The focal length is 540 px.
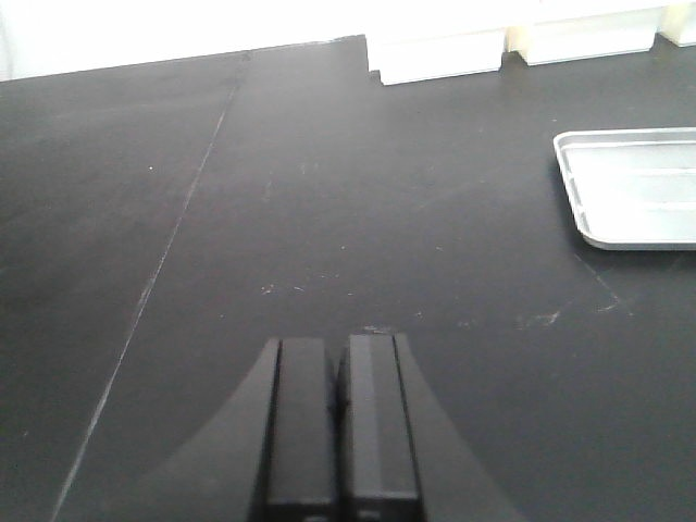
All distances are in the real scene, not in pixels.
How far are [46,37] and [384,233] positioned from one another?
2.151ft

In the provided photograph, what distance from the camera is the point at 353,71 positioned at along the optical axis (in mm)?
650

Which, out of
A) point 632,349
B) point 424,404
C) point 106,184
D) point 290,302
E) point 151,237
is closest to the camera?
point 424,404

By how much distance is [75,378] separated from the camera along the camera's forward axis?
30.7 cm

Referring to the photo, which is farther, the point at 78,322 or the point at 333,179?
the point at 333,179

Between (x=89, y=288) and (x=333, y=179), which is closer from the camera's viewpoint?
(x=89, y=288)

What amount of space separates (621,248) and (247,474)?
31.4 centimetres

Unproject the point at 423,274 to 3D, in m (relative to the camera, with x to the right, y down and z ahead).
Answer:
(0.053, 0.022, 0.338)

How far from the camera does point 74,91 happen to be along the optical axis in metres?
0.731

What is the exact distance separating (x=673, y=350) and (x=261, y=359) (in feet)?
0.807

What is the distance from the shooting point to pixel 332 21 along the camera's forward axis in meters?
0.756

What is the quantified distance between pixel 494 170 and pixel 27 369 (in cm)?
34.9

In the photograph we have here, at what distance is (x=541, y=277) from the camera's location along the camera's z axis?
0.322 metres

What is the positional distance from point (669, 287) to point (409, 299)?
143mm

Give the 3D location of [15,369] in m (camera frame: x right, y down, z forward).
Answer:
(-0.192, 0.076, 0.319)

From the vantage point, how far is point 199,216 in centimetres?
43.1

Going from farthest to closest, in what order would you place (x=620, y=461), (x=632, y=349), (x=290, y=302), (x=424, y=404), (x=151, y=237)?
(x=151, y=237), (x=290, y=302), (x=632, y=349), (x=620, y=461), (x=424, y=404)

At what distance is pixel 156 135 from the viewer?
0.577 m

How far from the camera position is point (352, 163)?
46.7 cm

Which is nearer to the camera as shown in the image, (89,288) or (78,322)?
(78,322)

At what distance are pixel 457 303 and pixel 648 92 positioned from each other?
0.326 metres

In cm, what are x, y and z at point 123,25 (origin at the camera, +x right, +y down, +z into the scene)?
(-30.4, -30.2, 75.8)

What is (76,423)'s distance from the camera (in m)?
0.282
